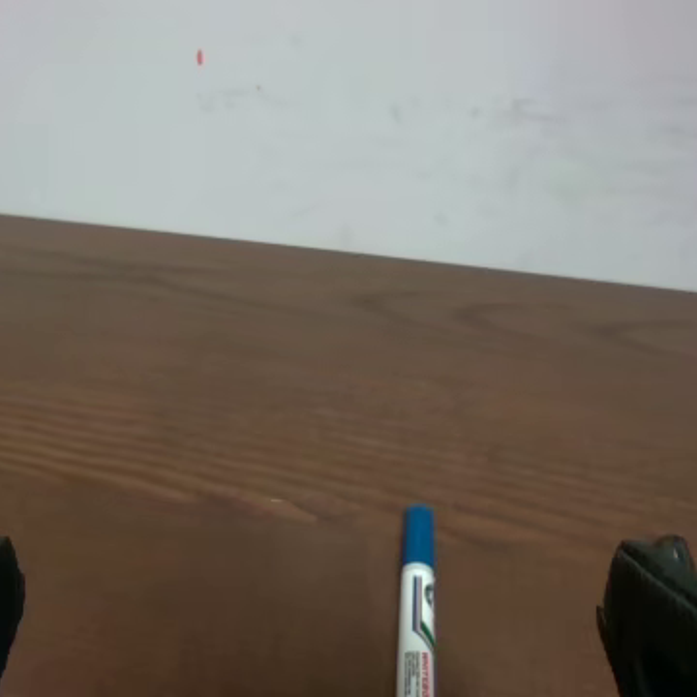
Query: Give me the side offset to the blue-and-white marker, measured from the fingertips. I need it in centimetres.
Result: right by 4.4
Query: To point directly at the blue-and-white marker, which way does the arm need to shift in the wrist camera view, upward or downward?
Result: down
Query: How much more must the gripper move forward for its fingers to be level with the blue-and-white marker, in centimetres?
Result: 10.4
